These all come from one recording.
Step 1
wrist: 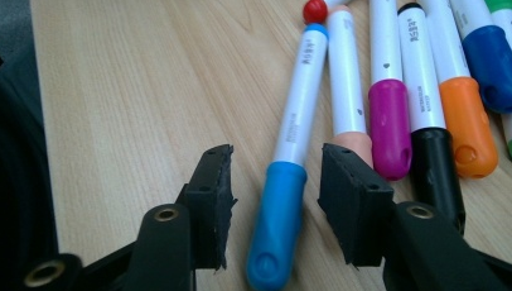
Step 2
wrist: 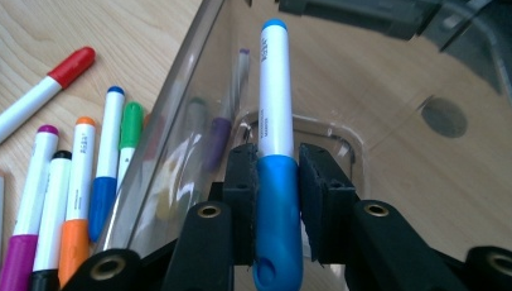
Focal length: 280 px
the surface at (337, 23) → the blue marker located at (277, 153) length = 13.1 centimeters
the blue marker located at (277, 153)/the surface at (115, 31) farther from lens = The surface at (115, 31)
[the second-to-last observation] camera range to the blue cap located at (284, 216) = 10.3 centimeters
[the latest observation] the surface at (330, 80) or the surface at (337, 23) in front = The surface at (337, 23)
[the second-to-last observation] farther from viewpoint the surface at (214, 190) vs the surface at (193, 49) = The surface at (193, 49)
